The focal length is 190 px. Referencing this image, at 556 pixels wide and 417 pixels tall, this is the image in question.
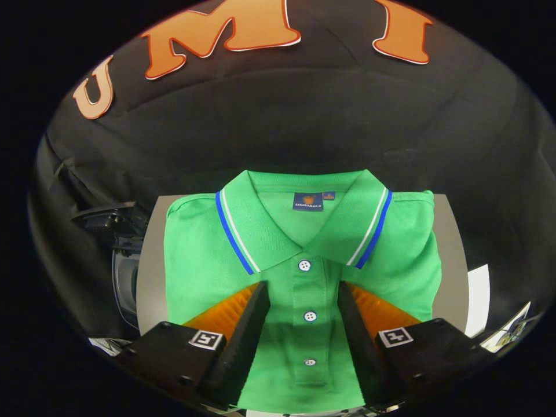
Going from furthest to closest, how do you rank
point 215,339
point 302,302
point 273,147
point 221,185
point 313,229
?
1. point 221,185
2. point 273,147
3. point 313,229
4. point 302,302
5. point 215,339

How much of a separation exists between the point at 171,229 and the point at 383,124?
1.925ft

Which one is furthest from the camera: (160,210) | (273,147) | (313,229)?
(273,147)

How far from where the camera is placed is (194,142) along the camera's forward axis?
518 mm

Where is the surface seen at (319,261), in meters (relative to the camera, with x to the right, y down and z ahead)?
(0.031, 0.046, 0.133)

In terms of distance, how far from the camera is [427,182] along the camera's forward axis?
0.646 metres

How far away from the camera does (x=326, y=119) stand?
0.449 m

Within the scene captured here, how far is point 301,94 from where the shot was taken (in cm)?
38.1

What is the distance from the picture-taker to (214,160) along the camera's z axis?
597 mm

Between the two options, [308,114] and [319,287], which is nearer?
[319,287]

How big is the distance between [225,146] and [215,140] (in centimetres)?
4.1

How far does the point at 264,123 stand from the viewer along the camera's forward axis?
0.471 metres

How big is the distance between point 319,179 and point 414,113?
50.9 centimetres

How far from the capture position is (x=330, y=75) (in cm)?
32.0

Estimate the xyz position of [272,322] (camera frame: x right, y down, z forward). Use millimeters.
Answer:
(-8, 98, 115)

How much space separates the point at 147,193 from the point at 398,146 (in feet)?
3.595

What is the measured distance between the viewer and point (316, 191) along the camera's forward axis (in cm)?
16.8

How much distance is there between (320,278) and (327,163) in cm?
55.6

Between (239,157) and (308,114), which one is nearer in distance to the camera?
(308,114)

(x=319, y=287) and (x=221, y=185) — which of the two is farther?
(x=221, y=185)

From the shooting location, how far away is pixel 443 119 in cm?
34.4

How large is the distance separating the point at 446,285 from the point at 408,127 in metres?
0.551

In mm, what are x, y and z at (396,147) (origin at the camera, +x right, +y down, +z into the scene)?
(395, -243, 511)
